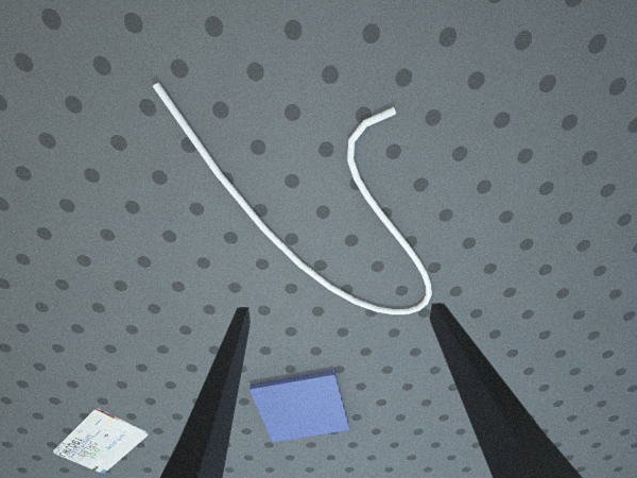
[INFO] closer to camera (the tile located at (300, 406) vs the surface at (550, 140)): surface at (550, 140)
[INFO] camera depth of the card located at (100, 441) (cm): 33
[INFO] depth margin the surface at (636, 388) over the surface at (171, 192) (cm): 10
